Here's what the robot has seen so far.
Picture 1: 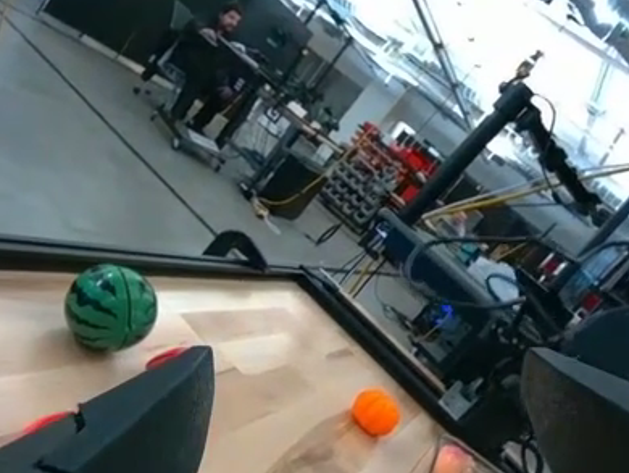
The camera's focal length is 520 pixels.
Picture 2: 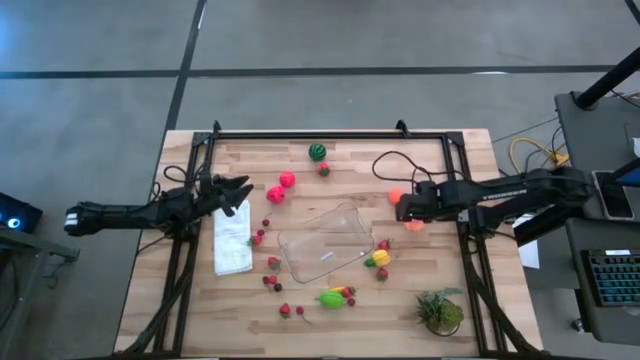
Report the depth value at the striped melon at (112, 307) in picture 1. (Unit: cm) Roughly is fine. 34 cm
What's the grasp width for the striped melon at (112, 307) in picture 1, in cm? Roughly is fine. 6 cm
